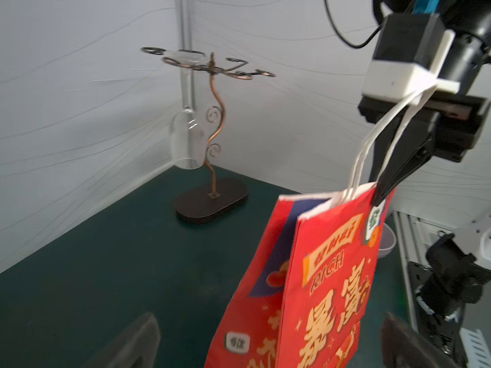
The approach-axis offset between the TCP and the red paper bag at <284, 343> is 3.8 cm.
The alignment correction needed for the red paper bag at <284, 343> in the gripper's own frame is 1.1 cm right and 7.0 cm down.
